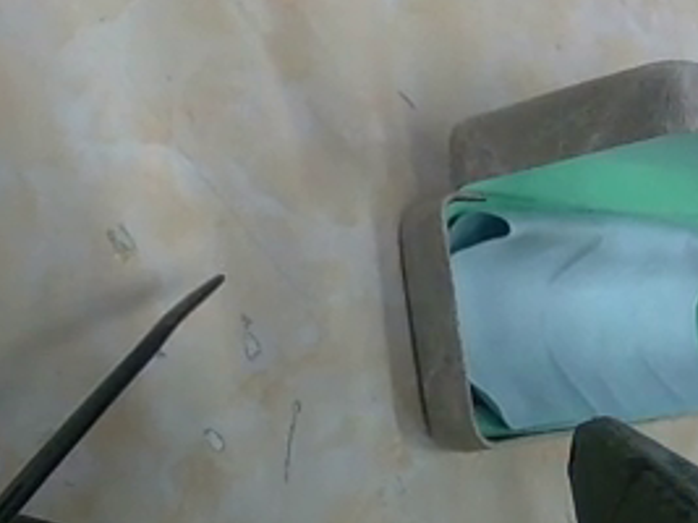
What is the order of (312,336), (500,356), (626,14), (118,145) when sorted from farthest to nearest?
1. (626,14)
2. (500,356)
3. (312,336)
4. (118,145)

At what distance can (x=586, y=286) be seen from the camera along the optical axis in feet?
1.03

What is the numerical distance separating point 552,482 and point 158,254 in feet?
0.47

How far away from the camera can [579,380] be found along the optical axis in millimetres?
306

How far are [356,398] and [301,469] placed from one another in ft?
0.08

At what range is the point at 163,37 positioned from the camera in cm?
23.0

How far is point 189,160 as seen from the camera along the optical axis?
229 millimetres

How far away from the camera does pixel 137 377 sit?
0.683ft

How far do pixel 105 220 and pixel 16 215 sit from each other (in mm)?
20

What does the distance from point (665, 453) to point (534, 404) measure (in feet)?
0.50

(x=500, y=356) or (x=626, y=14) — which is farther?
(x=626, y=14)

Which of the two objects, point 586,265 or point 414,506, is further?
point 586,265

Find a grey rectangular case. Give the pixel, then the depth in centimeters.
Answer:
[681, 116], 21.7 centimeters

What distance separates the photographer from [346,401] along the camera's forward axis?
0.25 meters

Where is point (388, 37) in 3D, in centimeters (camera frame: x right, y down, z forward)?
(1.0, -6.1, 28.5)

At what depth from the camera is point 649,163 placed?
24.8 centimetres

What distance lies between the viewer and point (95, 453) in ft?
0.65

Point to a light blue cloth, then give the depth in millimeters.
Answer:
(589, 325), 316 millimeters

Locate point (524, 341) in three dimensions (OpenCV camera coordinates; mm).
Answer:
(49, 23, 291)
